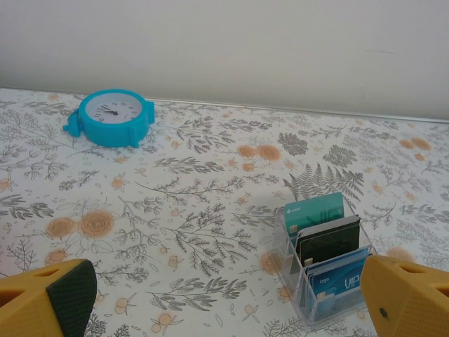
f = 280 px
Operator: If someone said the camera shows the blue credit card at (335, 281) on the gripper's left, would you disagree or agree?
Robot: Disagree.
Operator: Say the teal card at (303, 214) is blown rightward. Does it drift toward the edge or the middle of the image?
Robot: The edge.
